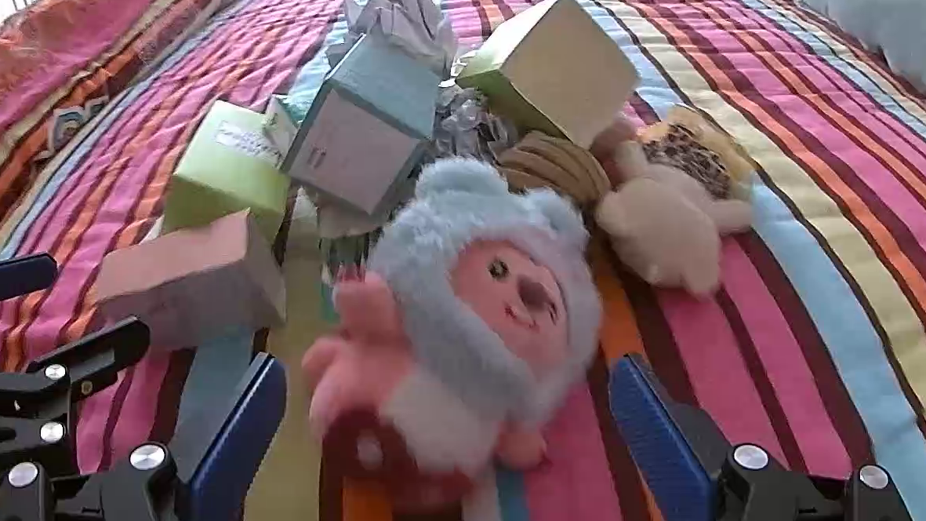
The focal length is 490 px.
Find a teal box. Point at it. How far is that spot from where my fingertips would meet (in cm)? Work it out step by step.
Where the fingertips would meet: at (456, 372), depth ~ 12.9 cm
Teal box: at (364, 133), depth ~ 17.0 cm
Forward = object depth - fingertip depth = 17.0 - 12.9 = 4.1 cm
Right of the fingertips ~ -3.2 cm
Down from the fingertips ~ -7.4 cm
Straight-line distance = sqrt(forward**2 + right**2 + down**2) = sqrt(4.1**2 + (-3.2)**2 + (-7.4)**2) = 9.0 cm
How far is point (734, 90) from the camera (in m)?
0.30
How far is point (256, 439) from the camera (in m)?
0.09
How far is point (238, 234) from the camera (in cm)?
18.4
